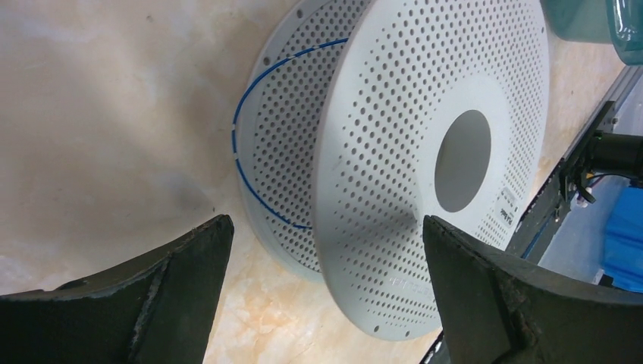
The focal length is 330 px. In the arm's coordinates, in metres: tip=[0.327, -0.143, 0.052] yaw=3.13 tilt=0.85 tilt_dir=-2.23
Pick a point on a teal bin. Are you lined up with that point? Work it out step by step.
Teal bin: pixel (585, 20)
Where the gripper would land if lowered vertically: (326, 224)
Gap right in the picture ≈ 0.345 m
Gap up in the picture ≈ 0.141 m
Picture right, in the arm's axes = (cos(yaw), sin(yaw)) = (cos(3.13), sin(3.13)) = (-1.000, 0.012)
Picture up, in the arm's axes = (-sin(yaw), cos(yaw)) = (-0.012, -1.000)
Move = gap right × picture right + gap up × picture up = 0.345 × (-1.000, 0.012) + 0.141 × (-0.012, -1.000) = (-0.347, -0.137) m
New position = tip + move = (0.327, -0.143) + (-0.347, -0.137) = (-0.020, -0.280) m
Distance to move = √((-0.347)² + (-0.137)²) = 0.373 m
Lined up (within 0.02 m)? 0.373 ≥ 0.02, so no
